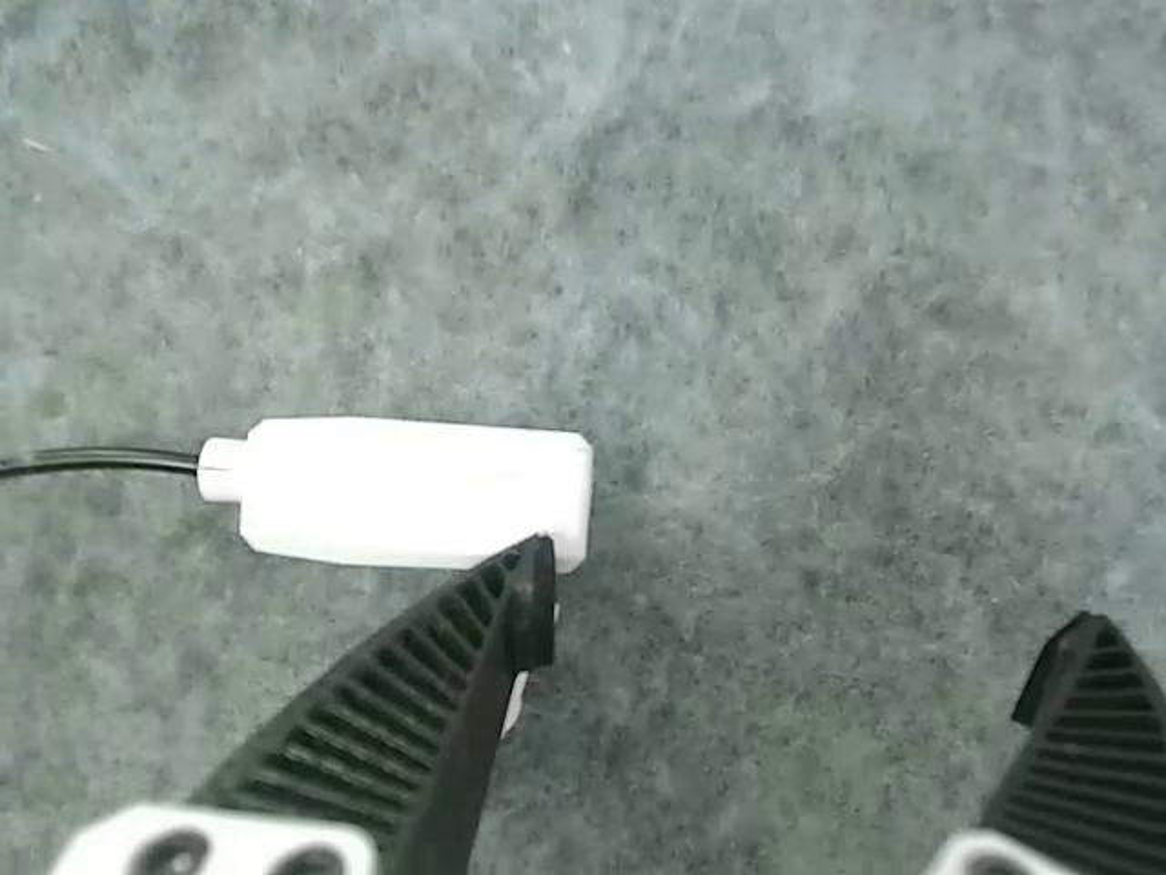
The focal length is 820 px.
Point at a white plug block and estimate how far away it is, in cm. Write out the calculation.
Pixel: (341, 491)
Endpoints: (200, 484), (589, 502)
Apparent size = √((589 − 200)² + (502 − 484)²) = 389 px
Physical size ≈ 6.3 cm
Depth = focal length × physical size / apparent size = 820 × 6.3 / 389 = 13.3 cm
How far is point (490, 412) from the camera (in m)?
0.148
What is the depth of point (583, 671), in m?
0.144
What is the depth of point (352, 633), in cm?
13.9
